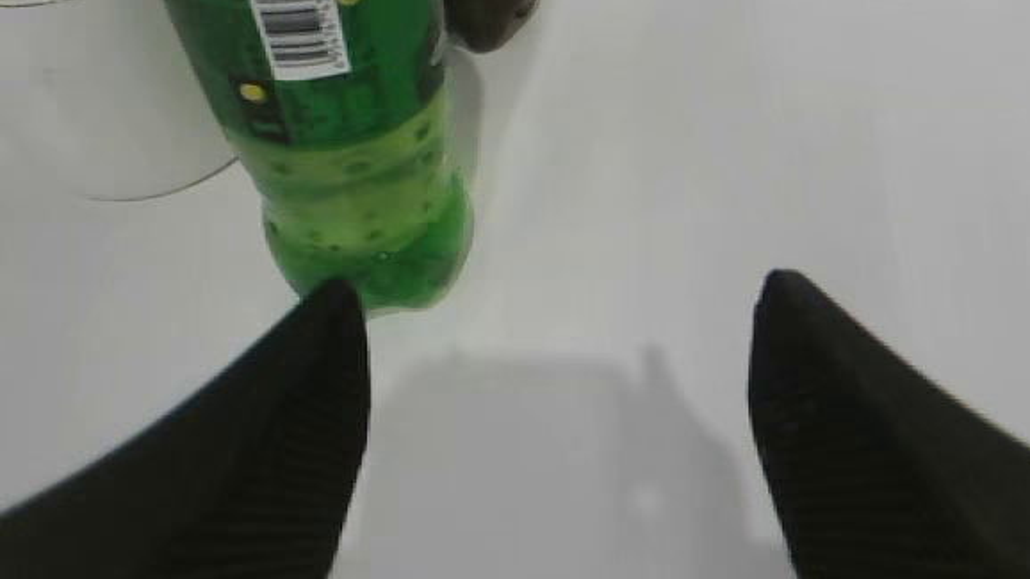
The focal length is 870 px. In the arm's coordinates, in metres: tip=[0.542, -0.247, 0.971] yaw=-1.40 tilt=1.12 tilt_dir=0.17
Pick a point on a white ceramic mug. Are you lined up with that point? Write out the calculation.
White ceramic mug: at (104, 106)
Going straight down, the gripper lands at: (563, 573)
Gap right in the image ≈ -0.126 m
Gap up in the image ≈ 0.113 m
Image right, in the arm's axes = (cos(yaw), sin(yaw)) = (cos(-1.40), sin(-1.40)) = (0.170, -0.985)
Image up, in the arm's axes = (-sin(yaw), cos(yaw)) = (0.985, 0.170)
Move = gap right * image right + gap up * image up = -0.126 * (0.170, -0.985) + 0.113 * (0.985, 0.170) = (0.090, 0.143) m
New position = tip + move = (0.542, -0.247) + (0.090, 0.143) = (0.632, -0.104) m
Length of the move = sqrt(0.090^2 + 0.143^2) = 0.169 m
Lined up (within 0.02 m)? 0.169 >= 0.02, so no
